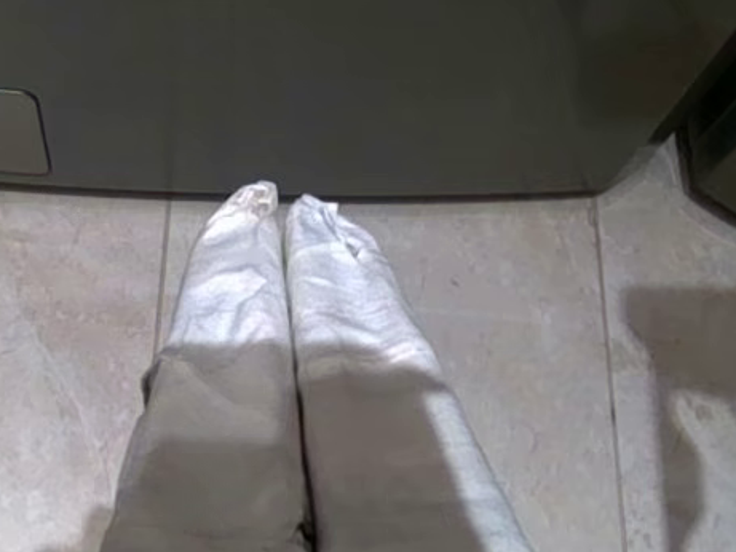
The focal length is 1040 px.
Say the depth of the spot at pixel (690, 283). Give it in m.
Close to 0.854 m.
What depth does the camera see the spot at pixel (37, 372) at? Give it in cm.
Approximately 73.2 cm.
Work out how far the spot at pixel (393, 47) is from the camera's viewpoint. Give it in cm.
63.6 cm from the camera.
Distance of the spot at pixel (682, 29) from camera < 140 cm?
Yes.
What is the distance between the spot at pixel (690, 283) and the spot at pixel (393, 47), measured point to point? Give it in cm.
I'd say 34.5 cm.
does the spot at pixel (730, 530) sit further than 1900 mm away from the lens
No.
